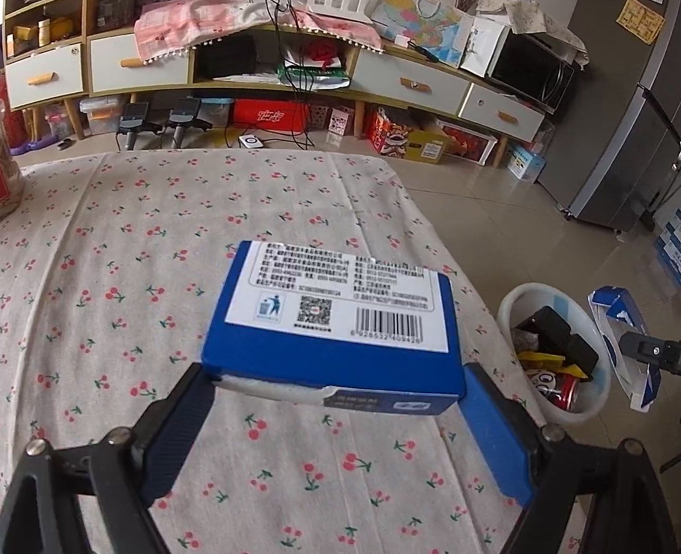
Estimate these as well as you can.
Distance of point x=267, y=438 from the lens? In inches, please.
The depth is 7.0 in.
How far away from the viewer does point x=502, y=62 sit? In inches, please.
Point x=502, y=62 sits about 37.5 in away.
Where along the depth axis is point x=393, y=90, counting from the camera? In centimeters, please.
Close to 104.7 cm.
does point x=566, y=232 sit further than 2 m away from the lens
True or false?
False.
